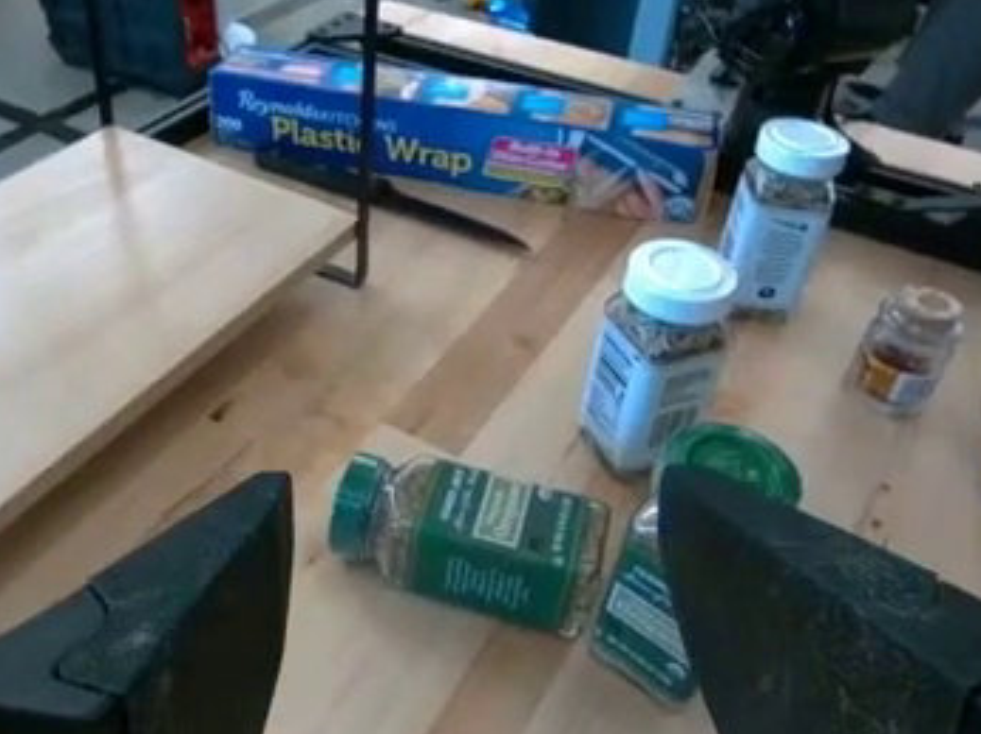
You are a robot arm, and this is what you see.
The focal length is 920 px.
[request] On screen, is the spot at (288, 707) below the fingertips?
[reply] Yes.
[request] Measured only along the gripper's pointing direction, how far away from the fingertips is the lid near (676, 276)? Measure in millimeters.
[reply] The lid near (676, 276) is 269 mm ahead.
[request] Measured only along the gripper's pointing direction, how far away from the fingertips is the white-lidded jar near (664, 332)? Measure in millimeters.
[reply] The white-lidded jar near (664, 332) is 266 mm ahead.
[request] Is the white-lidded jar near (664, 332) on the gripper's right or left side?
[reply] The answer is right.
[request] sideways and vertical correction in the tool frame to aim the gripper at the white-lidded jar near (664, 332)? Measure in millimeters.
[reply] Move 106 mm right and 67 mm down.
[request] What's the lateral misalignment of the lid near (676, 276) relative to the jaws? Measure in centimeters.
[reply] 10.9 cm right, approximately.
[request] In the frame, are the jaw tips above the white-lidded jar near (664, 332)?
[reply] No.
